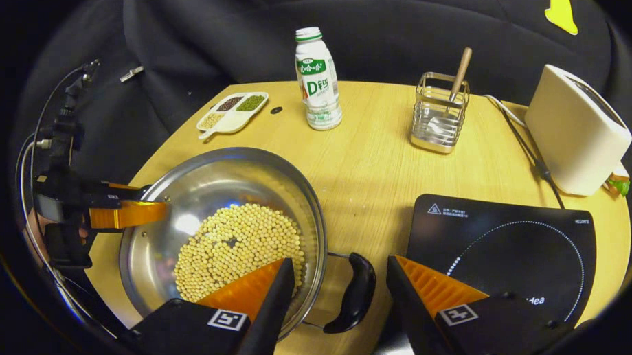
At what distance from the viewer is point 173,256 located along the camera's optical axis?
0.23 m

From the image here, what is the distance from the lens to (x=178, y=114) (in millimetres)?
695

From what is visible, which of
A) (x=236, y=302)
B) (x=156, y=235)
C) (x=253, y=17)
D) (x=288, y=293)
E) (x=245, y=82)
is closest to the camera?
(x=236, y=302)

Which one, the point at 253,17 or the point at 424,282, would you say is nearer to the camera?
the point at 424,282

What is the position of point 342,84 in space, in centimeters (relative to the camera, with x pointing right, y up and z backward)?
(6.4, 27.1, -51.8)

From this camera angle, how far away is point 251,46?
21.45 inches

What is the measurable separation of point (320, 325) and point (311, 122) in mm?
357

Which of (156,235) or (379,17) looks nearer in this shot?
(156,235)

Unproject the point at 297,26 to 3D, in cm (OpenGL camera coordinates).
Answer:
(-6.6, 47.4, -47.9)

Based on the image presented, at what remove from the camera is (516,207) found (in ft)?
0.55

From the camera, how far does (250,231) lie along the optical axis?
0.799ft

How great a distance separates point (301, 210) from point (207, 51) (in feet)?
2.23

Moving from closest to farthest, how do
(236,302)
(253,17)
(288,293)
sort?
(236,302) < (288,293) < (253,17)

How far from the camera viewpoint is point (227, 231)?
0.25m

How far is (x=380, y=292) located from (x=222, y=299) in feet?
0.55

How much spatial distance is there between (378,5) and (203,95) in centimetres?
65.7

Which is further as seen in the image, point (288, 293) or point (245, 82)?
point (245, 82)

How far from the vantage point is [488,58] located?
1.223ft

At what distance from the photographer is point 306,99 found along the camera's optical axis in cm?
34.6

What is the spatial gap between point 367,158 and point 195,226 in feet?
0.90

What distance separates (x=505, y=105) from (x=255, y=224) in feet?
1.91

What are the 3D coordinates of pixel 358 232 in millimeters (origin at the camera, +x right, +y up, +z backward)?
(49, -75, -253)

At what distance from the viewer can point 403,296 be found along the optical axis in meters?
0.10
